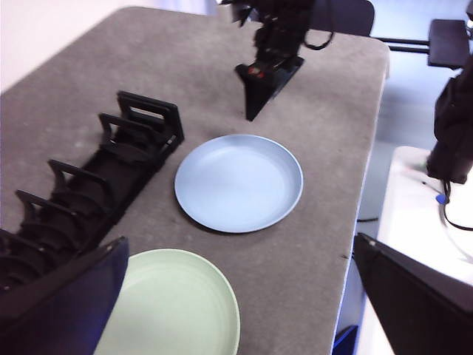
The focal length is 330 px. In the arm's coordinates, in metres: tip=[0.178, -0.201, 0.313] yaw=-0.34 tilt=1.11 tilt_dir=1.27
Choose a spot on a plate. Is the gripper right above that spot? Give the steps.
Plate: pixel (239, 183)
Where the gripper would land: below the image
Gap right in the image ≈ -0.028 m
Gap up in the image ≈ 0.296 m
Image right, in the arm's axes = (cos(yaw), sin(yaw)) = (cos(-0.34), sin(-0.34)) = (0.943, -0.333)
Image up, in the arm's axes = (-sin(yaw), cos(yaw)) = (0.333, 0.943)
Move = gap right · image right + gap up · image up = -0.028 · (0.943, -0.333) + 0.296 · (0.333, 0.943) = (0.072, 0.288) m
New position = tip + move = (0.178, -0.201) + (0.072, 0.288) = (0.250, 0.087) m
Length of the move = √(0.072² + 0.288²) = 0.297 m
Lined up (within 0.02 m)? 0.297 ≥ 0.02, so no
